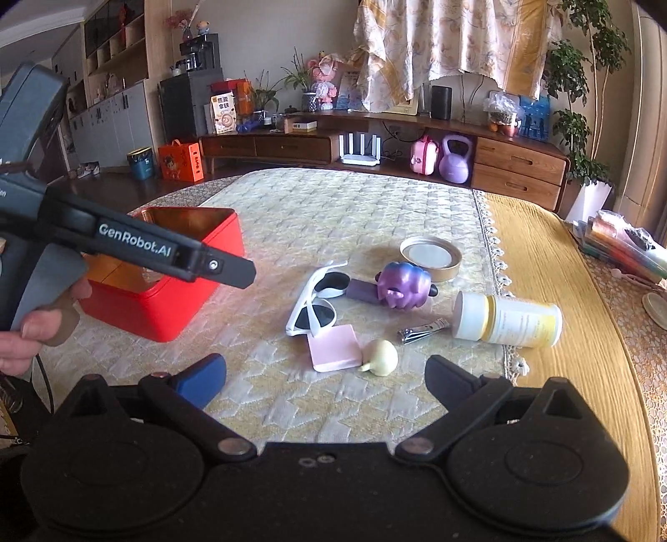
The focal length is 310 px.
narrower than 5 centimeters, the garlic bulb @ (382, 352)? Yes.
What's the spatial distance between the round tin lid @ (432, 254) and the garlic bulb @ (382, 352) (cm)? Reply in plain English. The distance is about 16.7 centimeters.
Judging from the image, how far is the toppled white jar @ (505, 319) from the nail clipper @ (421, 329) (cm)? Reply in plain English. They're about 7.8 centimeters apart.
Which is farther out, the garlic bulb @ (382, 352) or the nail clipper @ (421, 329)? Reply in plain English. The farther one is the nail clipper.
